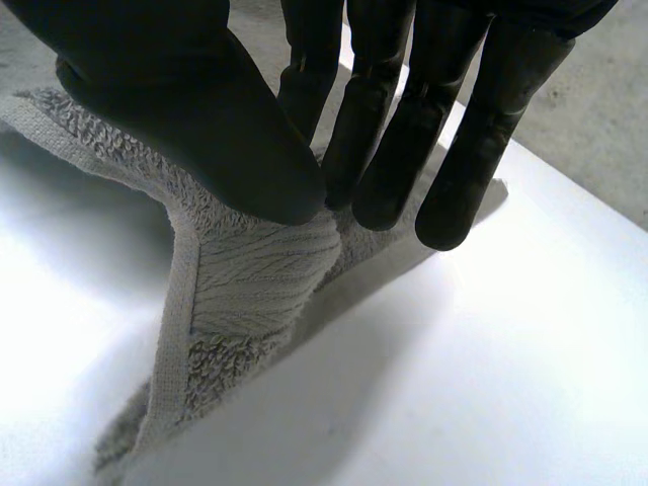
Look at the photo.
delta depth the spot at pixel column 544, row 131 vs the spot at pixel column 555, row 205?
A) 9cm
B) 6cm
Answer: A
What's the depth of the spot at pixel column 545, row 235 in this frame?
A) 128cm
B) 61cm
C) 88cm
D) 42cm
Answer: D
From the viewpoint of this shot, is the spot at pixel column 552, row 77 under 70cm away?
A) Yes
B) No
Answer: A
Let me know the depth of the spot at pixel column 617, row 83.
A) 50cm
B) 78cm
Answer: A
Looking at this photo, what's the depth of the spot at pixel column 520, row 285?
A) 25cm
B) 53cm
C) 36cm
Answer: C
